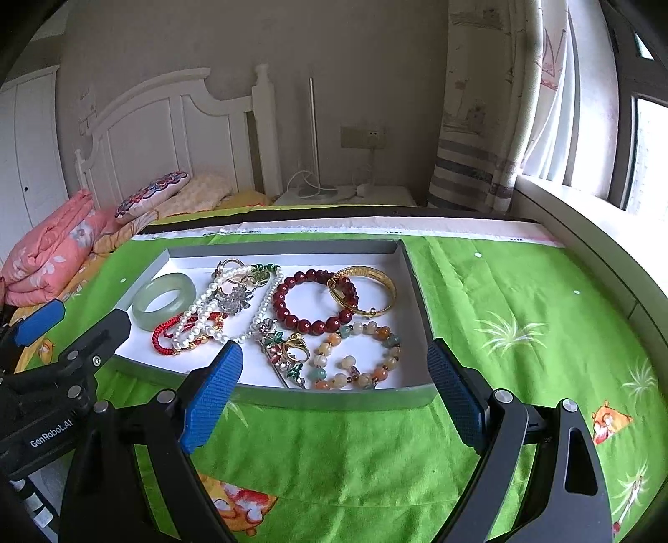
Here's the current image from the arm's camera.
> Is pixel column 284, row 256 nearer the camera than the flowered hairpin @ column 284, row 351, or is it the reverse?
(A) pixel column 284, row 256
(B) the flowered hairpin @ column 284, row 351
(B)
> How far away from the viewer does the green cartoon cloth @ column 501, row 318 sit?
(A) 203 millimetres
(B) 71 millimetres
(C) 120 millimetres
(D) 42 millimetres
(A)
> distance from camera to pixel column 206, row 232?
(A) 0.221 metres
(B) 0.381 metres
(B)
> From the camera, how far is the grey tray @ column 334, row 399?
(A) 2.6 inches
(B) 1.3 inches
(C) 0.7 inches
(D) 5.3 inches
(D)
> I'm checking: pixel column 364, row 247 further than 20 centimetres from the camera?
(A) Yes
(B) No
(A)
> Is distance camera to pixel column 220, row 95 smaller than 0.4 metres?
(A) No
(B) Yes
(A)
